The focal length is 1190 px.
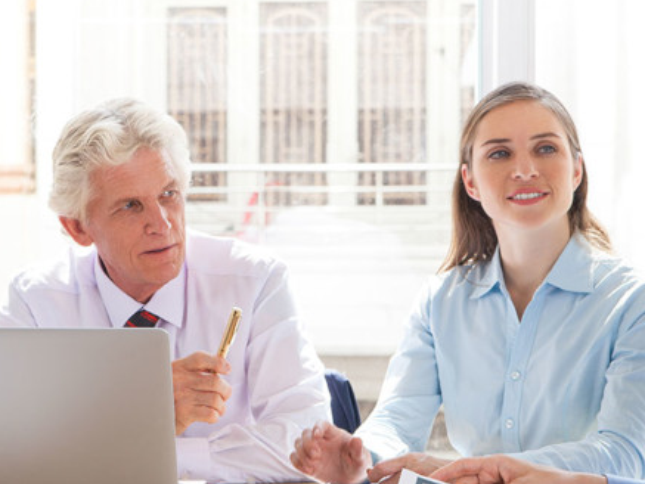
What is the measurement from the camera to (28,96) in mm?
3411

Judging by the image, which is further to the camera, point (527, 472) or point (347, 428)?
point (347, 428)

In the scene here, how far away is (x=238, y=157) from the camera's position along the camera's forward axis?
3.44 m

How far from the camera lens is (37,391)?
1.63 metres

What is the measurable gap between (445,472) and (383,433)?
567 millimetres

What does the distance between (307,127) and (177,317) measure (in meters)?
1.13

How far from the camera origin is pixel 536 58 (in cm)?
329

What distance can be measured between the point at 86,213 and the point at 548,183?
926 millimetres

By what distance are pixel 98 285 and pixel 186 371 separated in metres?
0.59

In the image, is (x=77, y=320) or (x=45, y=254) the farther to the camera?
(x=45, y=254)

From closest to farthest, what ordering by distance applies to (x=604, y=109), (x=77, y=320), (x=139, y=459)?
(x=139, y=459), (x=77, y=320), (x=604, y=109)

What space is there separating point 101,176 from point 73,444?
0.85 m

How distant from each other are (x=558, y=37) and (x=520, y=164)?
1.02 metres

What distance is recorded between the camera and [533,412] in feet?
7.63

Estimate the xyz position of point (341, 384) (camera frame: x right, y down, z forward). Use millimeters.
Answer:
(40, 297, 2499)

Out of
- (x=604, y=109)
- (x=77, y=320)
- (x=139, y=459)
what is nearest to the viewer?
(x=139, y=459)

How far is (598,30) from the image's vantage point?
3.29m

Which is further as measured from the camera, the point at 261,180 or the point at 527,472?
the point at 261,180

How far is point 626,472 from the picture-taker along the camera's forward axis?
2105mm

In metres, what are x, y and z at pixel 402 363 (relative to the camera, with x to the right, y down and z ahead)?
(0.16, 0.25, 2.46)

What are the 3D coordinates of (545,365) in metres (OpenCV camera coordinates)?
(0.43, 0.24, 2.33)

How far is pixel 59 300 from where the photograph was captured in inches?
95.3

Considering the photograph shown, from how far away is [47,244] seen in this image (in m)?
3.50
